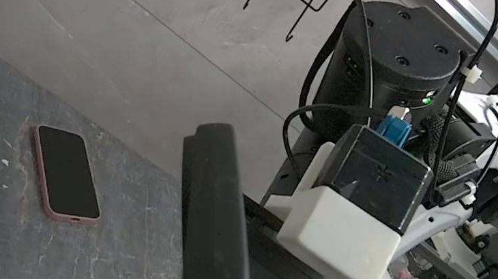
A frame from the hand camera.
Question: Ignoring the half of the frame that the phone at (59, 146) is in, which half remains to look at, left or right?
Answer: right

Question: Were the phone exchanged with an item placed at the very middle of the picture, in which direction, left or right, would the item be carried?
Answer: left

